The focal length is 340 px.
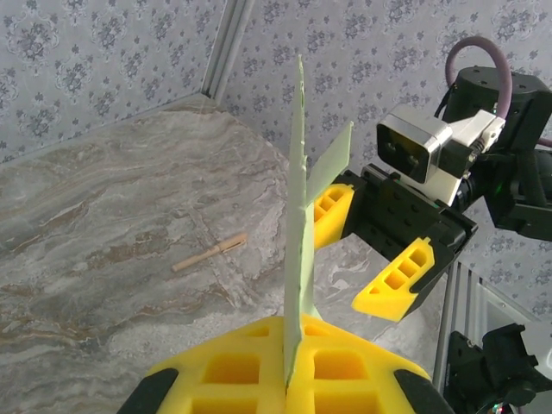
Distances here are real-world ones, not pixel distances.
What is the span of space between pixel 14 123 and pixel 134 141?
0.181m

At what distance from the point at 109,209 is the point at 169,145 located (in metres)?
0.195

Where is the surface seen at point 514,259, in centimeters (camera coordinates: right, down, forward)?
(51.1, 11.3, 73.1)

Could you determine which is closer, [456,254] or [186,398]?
[186,398]

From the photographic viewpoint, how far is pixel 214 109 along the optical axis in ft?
2.607

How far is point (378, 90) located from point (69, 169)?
0.586 meters

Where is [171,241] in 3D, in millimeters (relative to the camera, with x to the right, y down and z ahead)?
(-166, 51, 514)

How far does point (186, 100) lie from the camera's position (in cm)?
77.6

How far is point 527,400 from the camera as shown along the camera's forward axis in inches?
18.23

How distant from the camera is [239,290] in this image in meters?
0.507

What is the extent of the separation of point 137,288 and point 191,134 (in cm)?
36.4

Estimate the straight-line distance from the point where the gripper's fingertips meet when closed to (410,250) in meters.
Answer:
0.158

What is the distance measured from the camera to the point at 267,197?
2.193 feet

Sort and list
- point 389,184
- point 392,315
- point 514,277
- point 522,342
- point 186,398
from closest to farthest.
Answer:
point 186,398
point 392,315
point 389,184
point 522,342
point 514,277

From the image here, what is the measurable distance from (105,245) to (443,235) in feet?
1.399

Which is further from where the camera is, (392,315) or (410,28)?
(410,28)

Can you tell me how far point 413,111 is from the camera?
0.216m

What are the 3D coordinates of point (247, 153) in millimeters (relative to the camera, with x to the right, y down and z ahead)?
(-72, -116, 734)

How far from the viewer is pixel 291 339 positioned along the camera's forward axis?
0.067m

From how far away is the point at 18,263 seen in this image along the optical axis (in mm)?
405

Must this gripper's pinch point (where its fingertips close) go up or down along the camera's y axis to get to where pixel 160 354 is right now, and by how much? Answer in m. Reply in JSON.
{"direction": "down", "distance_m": 0.142}

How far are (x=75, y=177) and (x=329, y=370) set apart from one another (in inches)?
22.00

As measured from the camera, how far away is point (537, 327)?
457mm

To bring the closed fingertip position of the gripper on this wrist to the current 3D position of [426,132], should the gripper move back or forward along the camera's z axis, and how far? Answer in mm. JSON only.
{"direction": "forward", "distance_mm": 114}

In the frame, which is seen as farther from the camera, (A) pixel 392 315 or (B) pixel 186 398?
(A) pixel 392 315

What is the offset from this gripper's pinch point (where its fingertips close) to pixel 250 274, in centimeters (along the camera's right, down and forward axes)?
(-4.8, 7.1, 44.0)

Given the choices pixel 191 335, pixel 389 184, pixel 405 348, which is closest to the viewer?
pixel 389 184
